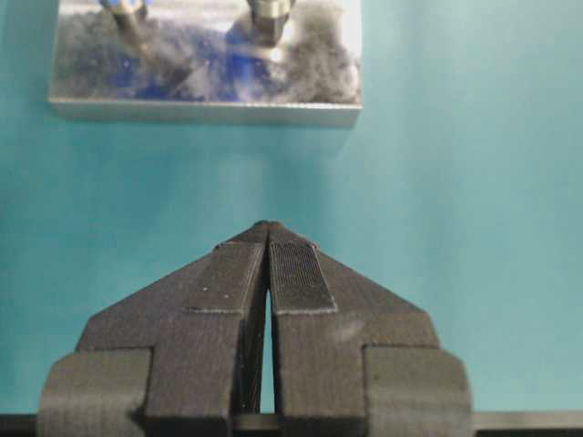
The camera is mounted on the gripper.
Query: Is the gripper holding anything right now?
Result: No, nothing
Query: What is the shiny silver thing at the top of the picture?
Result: A metal block with fittings on top
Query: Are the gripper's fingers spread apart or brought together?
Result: The fingers are closed, with their tips together.
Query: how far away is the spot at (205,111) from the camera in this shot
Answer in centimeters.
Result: I'd estimate 25.4 cm.
